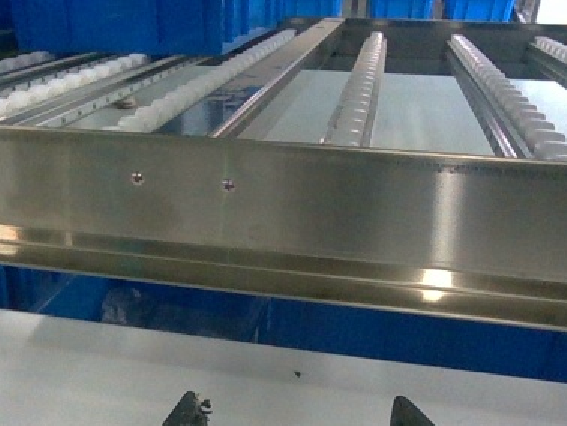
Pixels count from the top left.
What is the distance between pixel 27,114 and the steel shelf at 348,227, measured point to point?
Just about 14.2 in.

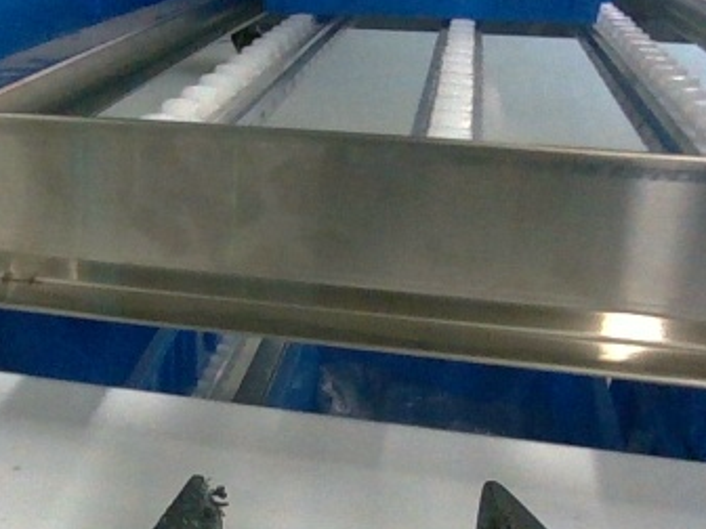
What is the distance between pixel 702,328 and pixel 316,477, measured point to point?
Just about 7.5 in.

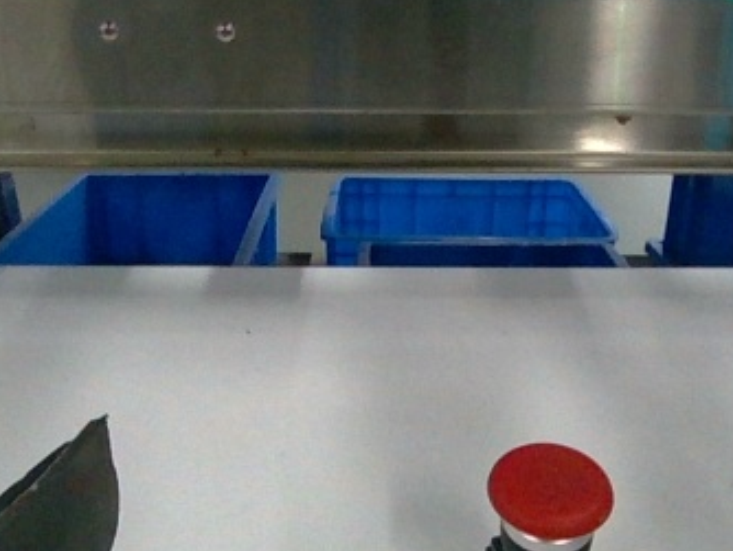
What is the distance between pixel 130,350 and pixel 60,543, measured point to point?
Just about 15.1 in.

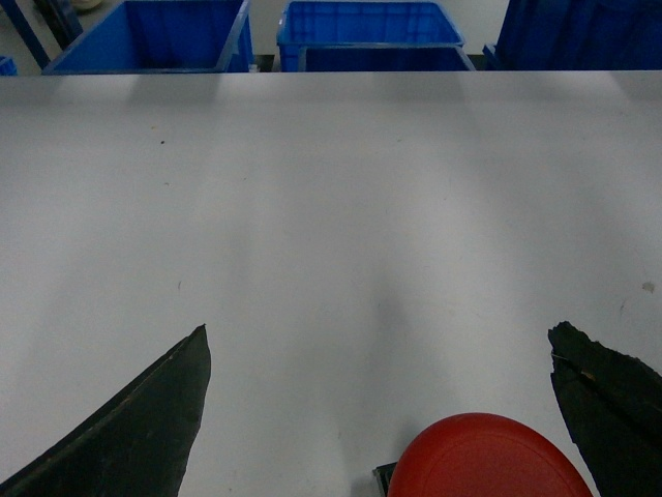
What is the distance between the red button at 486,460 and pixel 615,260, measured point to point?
Just about 6.0 in.

